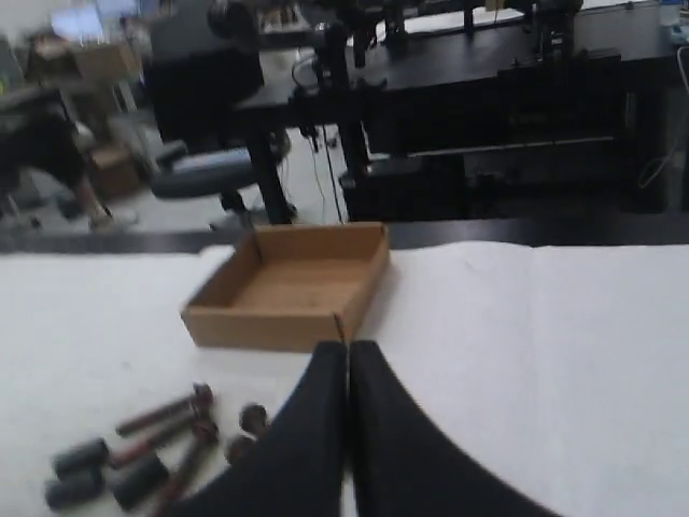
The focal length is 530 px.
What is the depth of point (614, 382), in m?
0.325
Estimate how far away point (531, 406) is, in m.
0.315
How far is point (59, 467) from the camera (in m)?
0.301
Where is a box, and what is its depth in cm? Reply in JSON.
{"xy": [295, 288], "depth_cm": 43.9}
